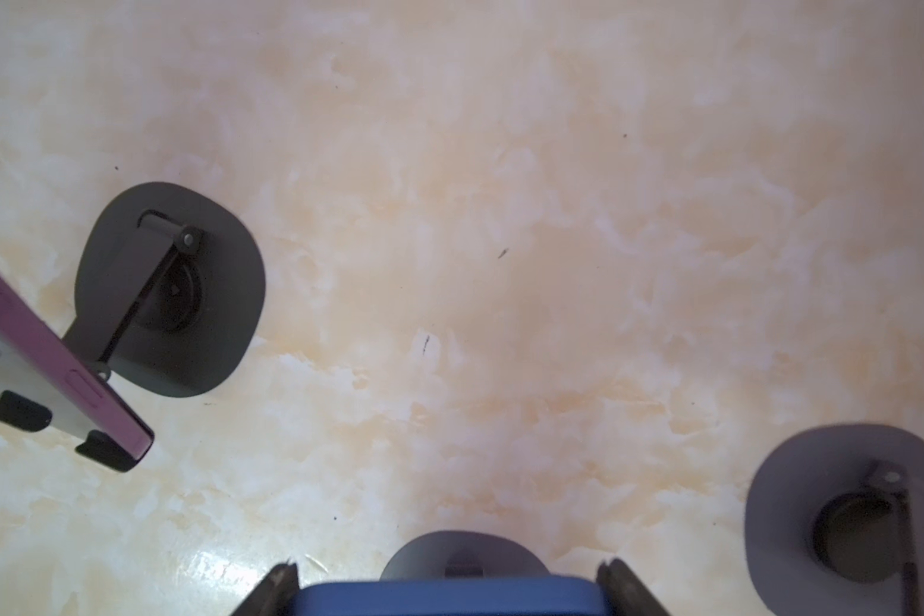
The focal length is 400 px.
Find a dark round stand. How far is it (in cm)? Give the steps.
Position in the image: (170, 269)
Edges: (136, 383), (202, 196)
Apparent size = √((202 - 136)² + (383 - 196)²) = 198 px
Physical size ≈ 8.2 cm
Distance from the camera = focal length · physical size / apparent size = 400 · 8.2 / 198 = 16.6 cm
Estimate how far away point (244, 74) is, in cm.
16.8
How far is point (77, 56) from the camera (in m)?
0.17
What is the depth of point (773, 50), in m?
0.16
